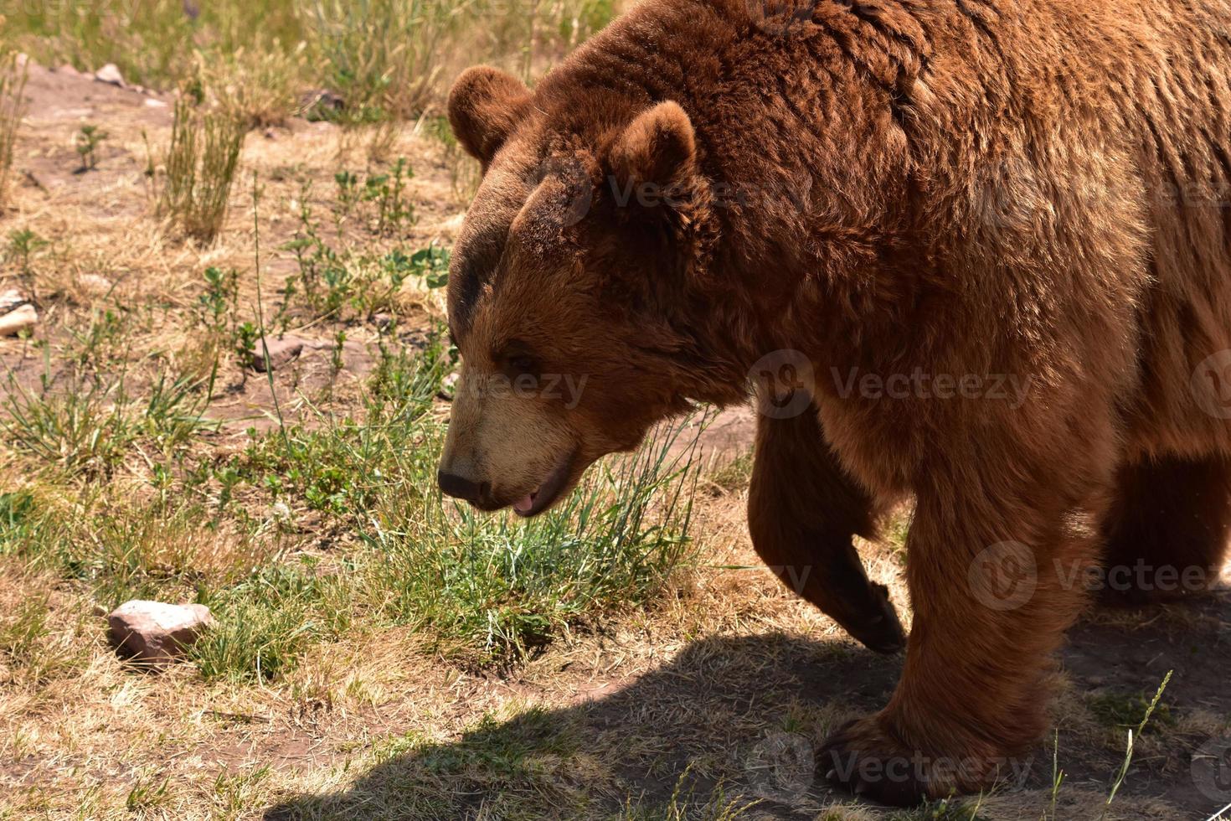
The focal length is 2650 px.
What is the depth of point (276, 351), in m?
11.461
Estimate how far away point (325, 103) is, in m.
16.250
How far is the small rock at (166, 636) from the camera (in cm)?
822.7
